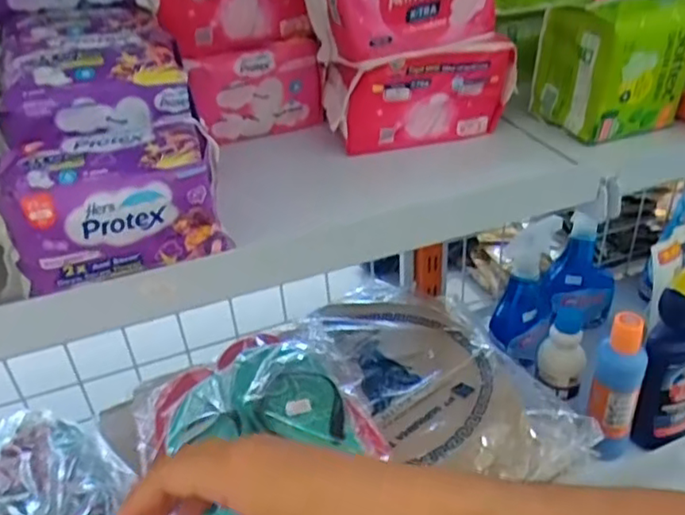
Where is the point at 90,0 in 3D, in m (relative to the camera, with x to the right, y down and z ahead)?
(-0.191, -0.195, 0.476)

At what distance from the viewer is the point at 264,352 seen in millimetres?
631

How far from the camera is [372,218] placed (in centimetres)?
54.5

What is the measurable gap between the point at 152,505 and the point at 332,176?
11.44 inches

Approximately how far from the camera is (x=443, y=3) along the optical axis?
476 mm

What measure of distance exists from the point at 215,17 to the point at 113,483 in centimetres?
42.7

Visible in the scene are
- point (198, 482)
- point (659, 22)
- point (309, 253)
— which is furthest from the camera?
point (309, 253)

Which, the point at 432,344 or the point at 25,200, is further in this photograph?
the point at 432,344

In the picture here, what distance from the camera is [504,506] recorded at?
0.995 feet

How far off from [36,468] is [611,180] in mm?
582

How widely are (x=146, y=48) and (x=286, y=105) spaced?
18.3cm

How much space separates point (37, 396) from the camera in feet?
2.458

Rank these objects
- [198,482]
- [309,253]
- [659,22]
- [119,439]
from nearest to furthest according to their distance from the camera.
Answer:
[198,482] < [659,22] < [309,253] < [119,439]

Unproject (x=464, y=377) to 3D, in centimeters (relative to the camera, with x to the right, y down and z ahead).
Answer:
(12.3, 12.0, 62.8)

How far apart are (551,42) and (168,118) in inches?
12.02

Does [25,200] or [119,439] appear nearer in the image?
[25,200]

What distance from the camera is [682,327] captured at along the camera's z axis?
0.640m

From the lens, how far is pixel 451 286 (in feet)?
2.754

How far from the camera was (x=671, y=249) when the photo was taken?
28.93 inches

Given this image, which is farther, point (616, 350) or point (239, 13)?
point (616, 350)

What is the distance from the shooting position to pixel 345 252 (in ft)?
1.906

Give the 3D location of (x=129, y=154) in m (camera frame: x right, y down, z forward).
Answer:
(-0.112, -0.055, 0.334)

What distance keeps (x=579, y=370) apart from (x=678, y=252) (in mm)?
190
